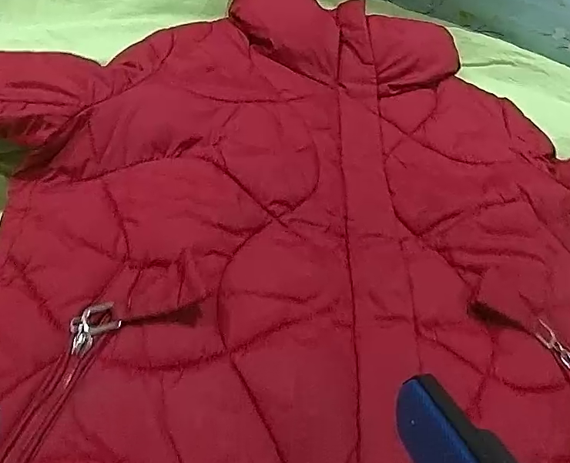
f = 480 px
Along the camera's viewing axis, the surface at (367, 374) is 26.8 cm out.
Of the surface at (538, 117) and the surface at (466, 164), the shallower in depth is the surface at (466, 164).
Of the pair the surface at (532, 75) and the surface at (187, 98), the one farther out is the surface at (532, 75).
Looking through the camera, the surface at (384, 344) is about 28.3 cm away.
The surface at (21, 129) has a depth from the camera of 27.9 cm.
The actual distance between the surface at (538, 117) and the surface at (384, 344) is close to 43.2 cm.
